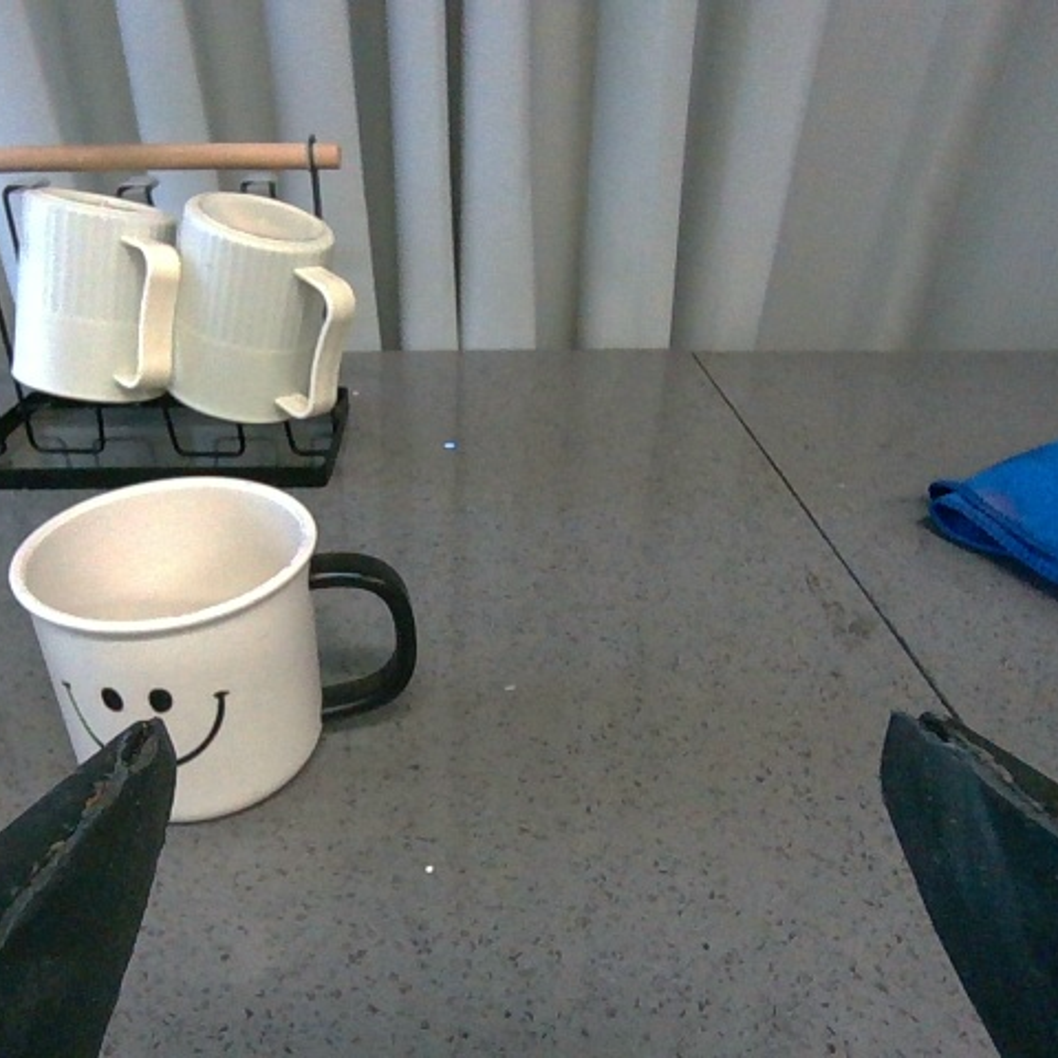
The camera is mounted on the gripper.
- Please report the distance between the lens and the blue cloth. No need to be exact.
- Around 425 millimetres.
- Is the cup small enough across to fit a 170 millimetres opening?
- Yes.
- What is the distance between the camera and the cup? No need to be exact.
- Around 249 millimetres.
